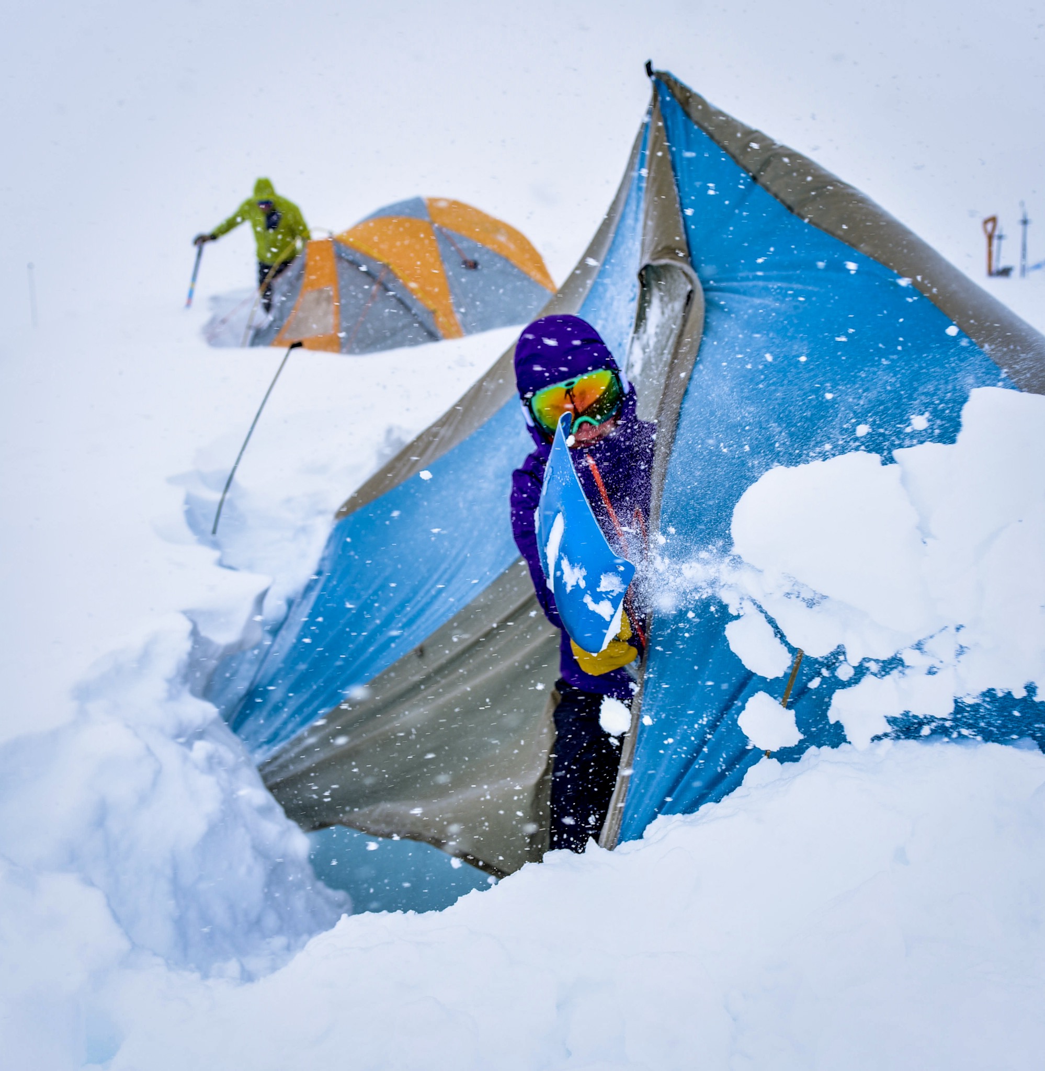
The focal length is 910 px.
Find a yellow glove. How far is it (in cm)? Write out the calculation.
Pixel: (609, 654)
Edges: (580, 667), (631, 637)
Size in pixels = sqrt((631 - 580)^2 + (667 - 637)^2) = 59 px
Actual size: about 14.1 cm
Depth = focal length * actual size / size in pixels = 910 * 14.1 / 59 = 217.5 cm
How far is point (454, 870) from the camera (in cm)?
247.0
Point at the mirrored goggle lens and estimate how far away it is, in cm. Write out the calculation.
Pixel: (578, 399)
Edges: (531, 411), (620, 388)
Size in pixels = sqrt((620 - 531)^2 + (411 - 388)^2) = 92 px
Actual size: about 20.6 cm
Depth = focal length * actual size / size in pixels = 910 * 20.6 / 92 = 203.8 cm
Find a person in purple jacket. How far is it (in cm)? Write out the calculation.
Pixel: (619, 513)
Edges: (576, 316), (585, 843)
Size in pixels = sqrt((585 - 576)^2 + (843 - 316)^2) = 527 px
Actual size: about 123.6 cm
Depth = focal length * actual size / size in pixels = 910 * 123.6 / 527 = 213.4 cm
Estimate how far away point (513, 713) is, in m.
2.791
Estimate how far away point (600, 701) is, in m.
2.344
